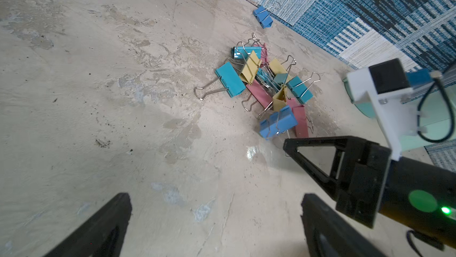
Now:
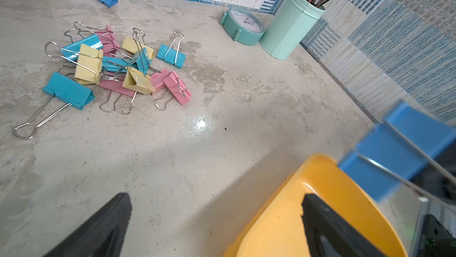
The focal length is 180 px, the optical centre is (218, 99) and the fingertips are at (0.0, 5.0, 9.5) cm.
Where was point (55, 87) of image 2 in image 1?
[223, 72]
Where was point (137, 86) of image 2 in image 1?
[283, 103]
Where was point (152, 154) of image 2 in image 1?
[266, 164]
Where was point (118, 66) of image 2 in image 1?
[264, 78]
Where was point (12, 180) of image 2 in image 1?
[186, 122]
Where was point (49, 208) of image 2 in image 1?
[199, 157]
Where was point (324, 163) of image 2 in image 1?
out of view
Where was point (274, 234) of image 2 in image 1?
out of view
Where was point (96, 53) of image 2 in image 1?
[257, 62]
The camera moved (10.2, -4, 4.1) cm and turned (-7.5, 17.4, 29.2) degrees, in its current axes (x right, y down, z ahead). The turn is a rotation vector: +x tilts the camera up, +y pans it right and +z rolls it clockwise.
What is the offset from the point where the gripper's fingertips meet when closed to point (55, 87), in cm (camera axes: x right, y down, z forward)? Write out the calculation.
Match in image 1: (223, 72)
Lens distortion: small
Without the rotation = (223, 72) rotated by (7.5, -17.4, -29.2) degrees = (147, 62)
Disparity in x = 147 - 55 = 92 px
Pixels from centre = 147 - 218 = -71 px
Depth = (focal length * move right - pixels from centre * move ahead) / disparity = (180 * 10.2 - (-71) * 4.1) / 92 = (1836 - (-291.1)) / 92 = 2127.1 / 92 = 23.1 cm
Right of the camera = (x - centre x) * depth / focal length = (55 - 218) * 23.1 / 180 = -20.9 cm
Down from the camera = (y - centre y) * depth / focal length = (87 - 99) * 23.1 / 180 = -1.5 cm
From the fingertips = (right, down, depth) - fingertips = (-20.9, -1.5, 23.1) - (0.0, 5.0, 9.5) = (-20.9, -6.5, 13.6) cm
Between the fingers? no
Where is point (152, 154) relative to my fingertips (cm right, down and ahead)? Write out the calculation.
Match in image 1: (266, 164)
Lens distortion: small
Without the rotation = (266, 164) rotated by (7.5, -17.4, -29.2) degrees = (230, 121)
Disparity in x = 230 - 152 = 78 px
Pixels from centre = 230 - 218 = 12 px
Depth = (focal length * move right - pixels from centre * move ahead) / disparity = (180 * 10.2 - 12 * 4.1) / 78 = (1836 - 49.2) / 78 = 1786.8 / 78 = 22.9 cm
Right of the camera ~ -8.4 cm
Down from the camera ~ 6.5 cm
From the fingertips = (right, down, depth) - fingertips = (-8.4, 6.5, 22.9) - (0.0, 5.0, 9.5) = (-8.4, 1.5, 13.4) cm
Between the fingers? no
